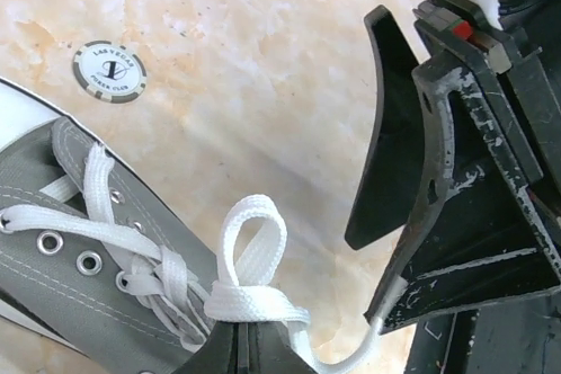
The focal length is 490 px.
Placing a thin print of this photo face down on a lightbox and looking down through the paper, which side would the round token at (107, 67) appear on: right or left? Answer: right
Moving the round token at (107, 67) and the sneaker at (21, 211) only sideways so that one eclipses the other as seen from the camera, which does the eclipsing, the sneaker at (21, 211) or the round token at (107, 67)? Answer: the sneaker
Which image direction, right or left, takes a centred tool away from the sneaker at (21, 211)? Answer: right
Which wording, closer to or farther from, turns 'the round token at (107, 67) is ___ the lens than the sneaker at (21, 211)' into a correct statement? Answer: farther from
